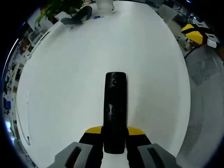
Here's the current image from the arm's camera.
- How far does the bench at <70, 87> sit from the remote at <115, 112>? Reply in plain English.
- Somewhere around 4.6 inches.
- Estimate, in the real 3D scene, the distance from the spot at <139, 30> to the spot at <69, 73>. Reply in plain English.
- My estimate is 10.2 inches.
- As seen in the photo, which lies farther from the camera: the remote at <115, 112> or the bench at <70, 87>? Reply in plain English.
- The bench lies farther out.
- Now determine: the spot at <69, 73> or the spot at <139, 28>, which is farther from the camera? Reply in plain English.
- the spot at <139, 28>
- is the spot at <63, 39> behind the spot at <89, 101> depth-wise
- Yes
